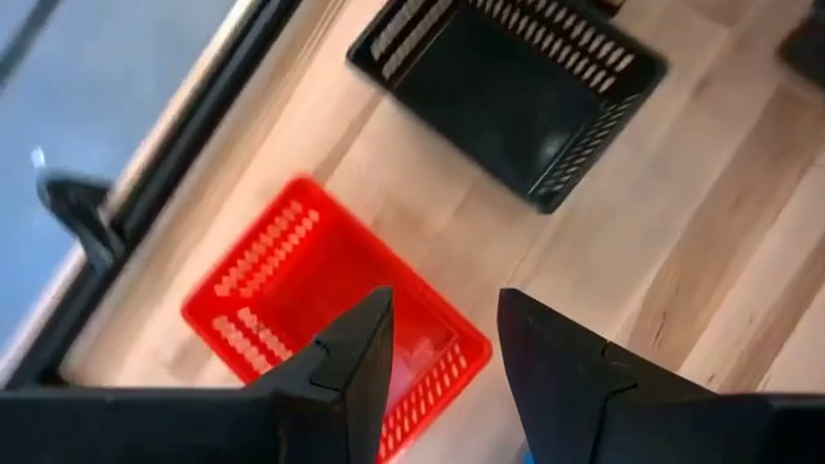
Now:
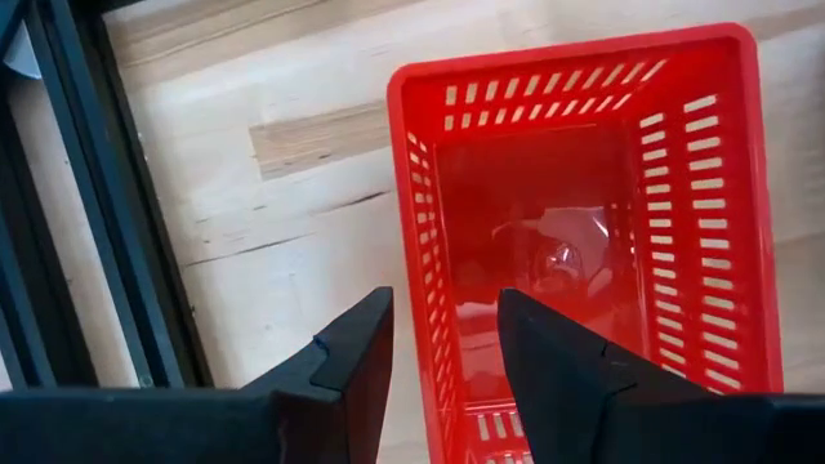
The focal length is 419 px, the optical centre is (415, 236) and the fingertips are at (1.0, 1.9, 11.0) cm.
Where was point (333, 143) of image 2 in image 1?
[201, 355]
